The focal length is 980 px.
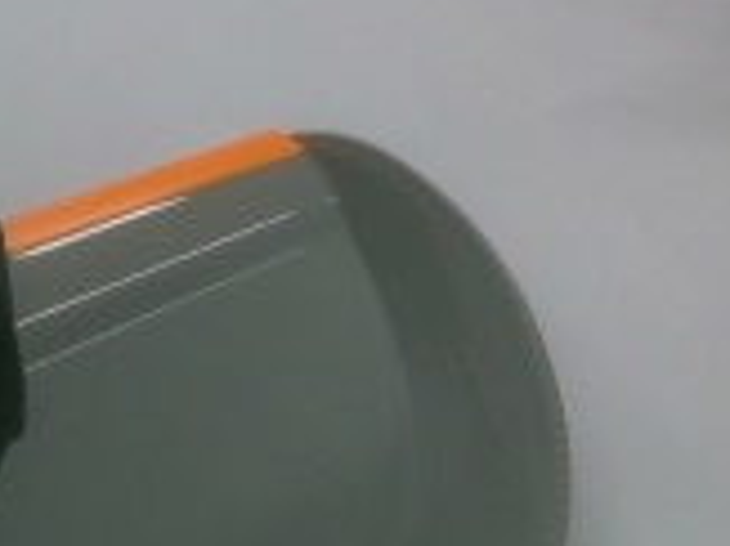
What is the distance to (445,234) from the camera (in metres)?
0.207

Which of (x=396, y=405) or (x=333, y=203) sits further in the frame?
(x=333, y=203)

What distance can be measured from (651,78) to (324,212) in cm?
12.5

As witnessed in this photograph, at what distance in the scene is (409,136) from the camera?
264mm

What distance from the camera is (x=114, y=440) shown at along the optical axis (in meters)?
0.188

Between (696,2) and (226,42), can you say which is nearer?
(226,42)

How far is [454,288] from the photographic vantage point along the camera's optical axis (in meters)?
0.202

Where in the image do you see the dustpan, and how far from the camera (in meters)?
(306, 400), 0.200 meters

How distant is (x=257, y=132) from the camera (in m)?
0.256

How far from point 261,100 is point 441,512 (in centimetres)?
12.9

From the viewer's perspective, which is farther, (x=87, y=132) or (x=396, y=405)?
(x=87, y=132)

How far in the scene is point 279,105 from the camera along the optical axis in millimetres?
266

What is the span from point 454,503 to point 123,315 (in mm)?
78

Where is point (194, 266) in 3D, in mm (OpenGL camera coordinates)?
(-38, 2, -218)

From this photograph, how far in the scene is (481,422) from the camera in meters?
0.189

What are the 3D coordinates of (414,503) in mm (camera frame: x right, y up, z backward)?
(9, -43, -188)

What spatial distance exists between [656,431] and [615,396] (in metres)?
0.011

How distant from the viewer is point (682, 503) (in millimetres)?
197
